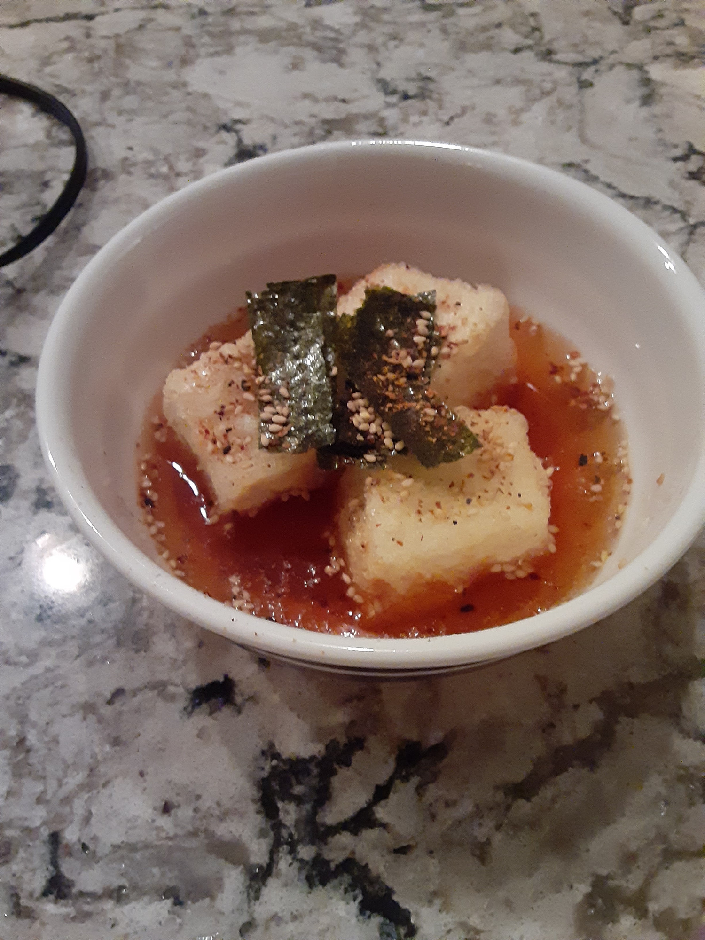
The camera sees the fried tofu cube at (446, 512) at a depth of 18 cm.
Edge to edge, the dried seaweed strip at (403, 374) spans 2 cm.
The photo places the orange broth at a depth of 20 cm.
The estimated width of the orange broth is 10 cm.
